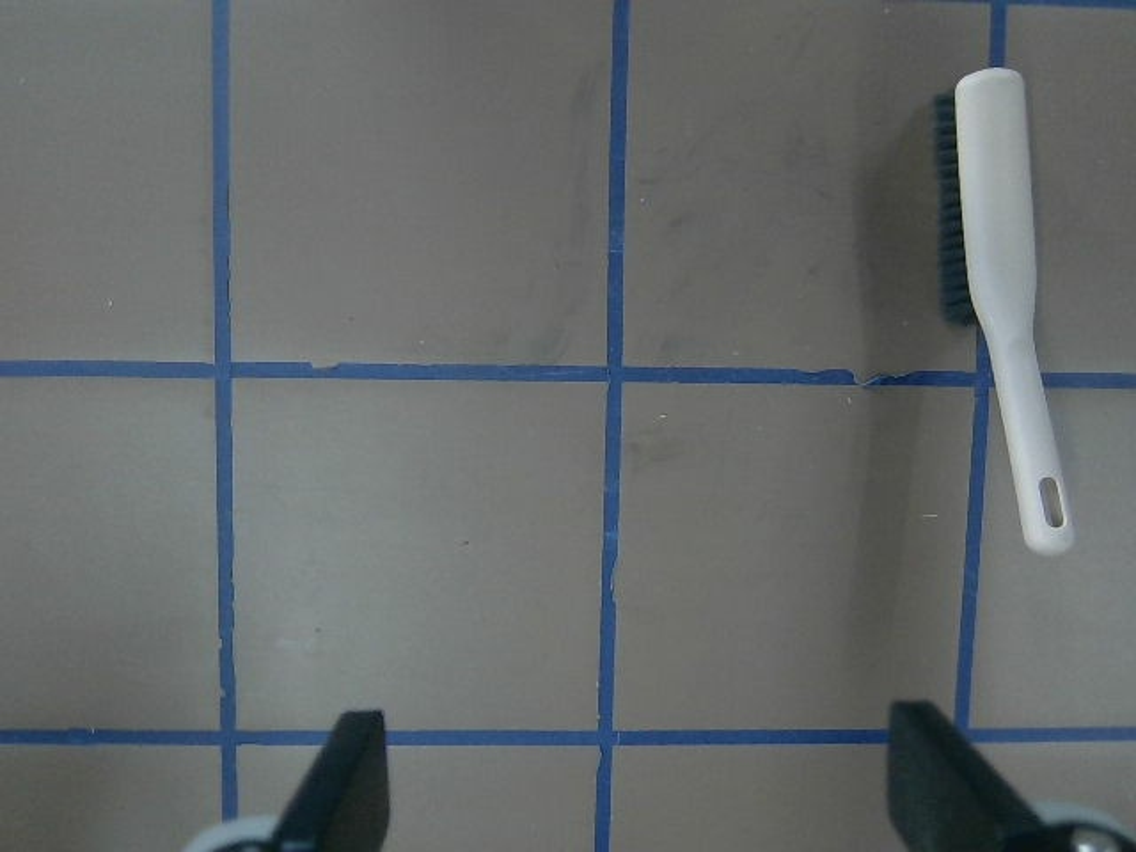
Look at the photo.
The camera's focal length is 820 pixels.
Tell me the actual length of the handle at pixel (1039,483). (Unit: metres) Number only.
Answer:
0.123
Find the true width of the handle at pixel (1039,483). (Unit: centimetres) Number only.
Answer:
2.5
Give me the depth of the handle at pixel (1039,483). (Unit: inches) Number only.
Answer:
18.0
